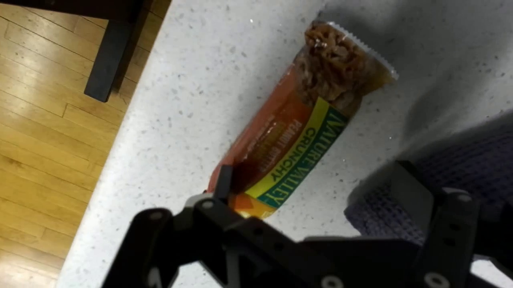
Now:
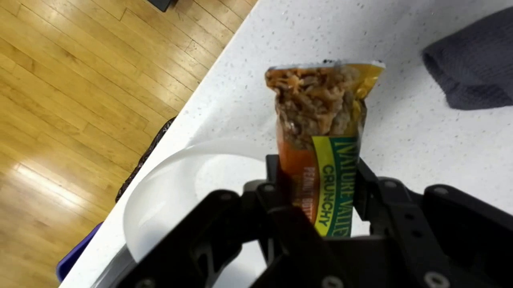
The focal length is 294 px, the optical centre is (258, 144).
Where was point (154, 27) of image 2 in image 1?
[100, 117]
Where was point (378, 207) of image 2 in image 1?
on the gripper
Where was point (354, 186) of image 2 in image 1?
on the gripper
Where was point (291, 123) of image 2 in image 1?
moved
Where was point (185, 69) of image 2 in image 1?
hidden
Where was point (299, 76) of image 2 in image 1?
moved
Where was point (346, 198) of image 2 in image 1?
moved
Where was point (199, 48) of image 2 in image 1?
hidden
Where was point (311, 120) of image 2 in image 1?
moved
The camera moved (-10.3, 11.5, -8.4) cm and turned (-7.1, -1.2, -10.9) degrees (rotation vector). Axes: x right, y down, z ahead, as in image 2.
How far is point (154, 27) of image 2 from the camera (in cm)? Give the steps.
In image 1: (100, 117)
Lens distortion: small
With the camera's turn undone = (100, 117) rotated by (7.1, 1.2, 10.9) degrees = (115, 51)
Disparity in x = 115 - 154 = -39 px
Pixels from centre = 115 - 258 = -143 px
Depth = (focal length * move right - pixels from centre * move ahead) / disparity = (294 * (-10.3) - (-143) * (-8.4)) / (-39) = (-3028.2 - 1201.2) / (-39) = -4229.4 / (-39) = 108.4 cm
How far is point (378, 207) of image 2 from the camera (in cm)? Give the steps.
In image 1: it moves with the camera, so can't triangulate
Depth: about 11.6 cm
